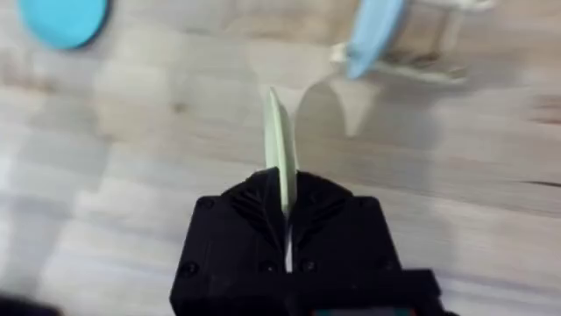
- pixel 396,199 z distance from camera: 35 centimeters
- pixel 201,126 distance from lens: 37 centimeters
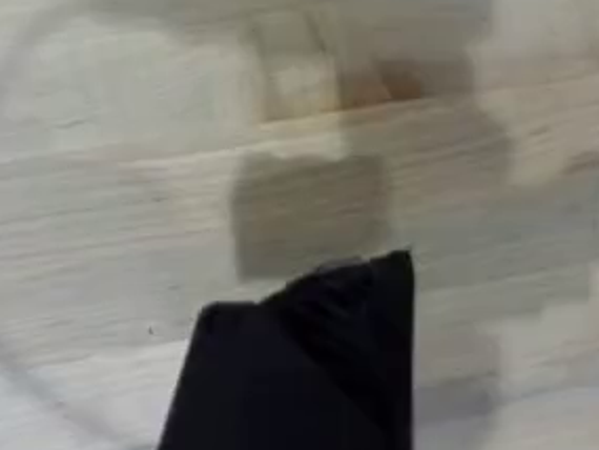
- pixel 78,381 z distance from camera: 36 centimeters
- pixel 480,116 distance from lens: 35 centimeters
